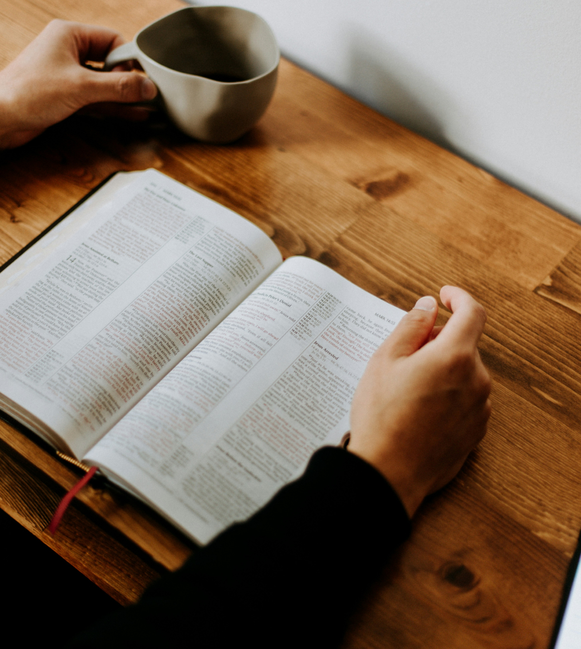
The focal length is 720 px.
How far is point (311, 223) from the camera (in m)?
0.50
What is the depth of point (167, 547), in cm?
39.0
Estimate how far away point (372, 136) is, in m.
0.55
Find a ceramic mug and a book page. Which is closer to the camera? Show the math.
Ceramic mug: at (208, 69), depth: about 53.8 cm
Book page: at (249, 400), depth: about 41.2 cm
Compare the depths: 41.2 < 53.8
Closer: book page
